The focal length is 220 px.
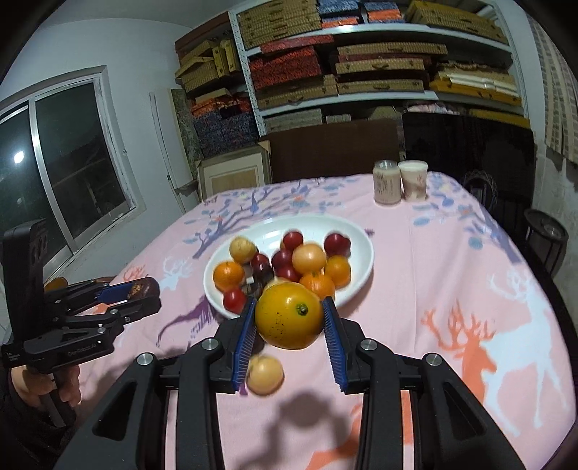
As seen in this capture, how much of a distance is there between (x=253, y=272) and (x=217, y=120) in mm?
1627

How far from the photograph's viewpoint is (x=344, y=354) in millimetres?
69

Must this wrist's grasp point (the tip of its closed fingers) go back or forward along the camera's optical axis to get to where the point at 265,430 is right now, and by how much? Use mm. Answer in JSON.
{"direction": "forward", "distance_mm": 24}

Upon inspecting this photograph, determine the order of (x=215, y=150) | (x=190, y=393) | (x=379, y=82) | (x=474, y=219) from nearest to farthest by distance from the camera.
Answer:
(x=190, y=393)
(x=474, y=219)
(x=379, y=82)
(x=215, y=150)

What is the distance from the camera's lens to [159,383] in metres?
0.055

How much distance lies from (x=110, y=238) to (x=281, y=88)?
1.439m

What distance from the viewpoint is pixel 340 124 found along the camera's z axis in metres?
1.188

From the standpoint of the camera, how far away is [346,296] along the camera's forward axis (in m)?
0.234

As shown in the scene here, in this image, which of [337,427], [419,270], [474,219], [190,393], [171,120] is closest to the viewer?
[190,393]

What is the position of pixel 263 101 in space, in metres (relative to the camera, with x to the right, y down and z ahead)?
(-0.175, -0.955, 1.241)

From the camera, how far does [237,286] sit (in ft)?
1.015

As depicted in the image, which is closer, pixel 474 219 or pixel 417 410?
pixel 417 410

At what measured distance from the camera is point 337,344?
7.6cm

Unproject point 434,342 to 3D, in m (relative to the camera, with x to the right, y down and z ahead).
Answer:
(0.148, 0.099, 0.177)

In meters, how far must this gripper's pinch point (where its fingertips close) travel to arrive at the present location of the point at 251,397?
0.137

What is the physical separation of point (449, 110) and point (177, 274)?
158.8cm

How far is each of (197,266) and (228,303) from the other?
0.206m

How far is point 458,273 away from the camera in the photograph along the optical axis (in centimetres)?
23.9

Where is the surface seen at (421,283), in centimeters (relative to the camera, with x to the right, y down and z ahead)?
(17.4, 5.0, 25.7)

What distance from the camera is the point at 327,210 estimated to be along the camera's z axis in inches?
19.75

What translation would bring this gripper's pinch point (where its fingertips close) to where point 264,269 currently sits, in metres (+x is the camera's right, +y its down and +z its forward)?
(-0.038, -0.004, 0.186)

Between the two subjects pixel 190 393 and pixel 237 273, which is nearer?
pixel 190 393

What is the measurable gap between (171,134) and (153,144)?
18.6 cm

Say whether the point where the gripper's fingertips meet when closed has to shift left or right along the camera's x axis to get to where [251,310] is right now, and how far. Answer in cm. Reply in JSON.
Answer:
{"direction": "left", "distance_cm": 2.0}

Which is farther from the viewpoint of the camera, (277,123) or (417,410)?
(277,123)

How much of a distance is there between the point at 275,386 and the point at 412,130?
129.9cm

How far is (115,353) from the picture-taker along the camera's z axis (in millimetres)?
243
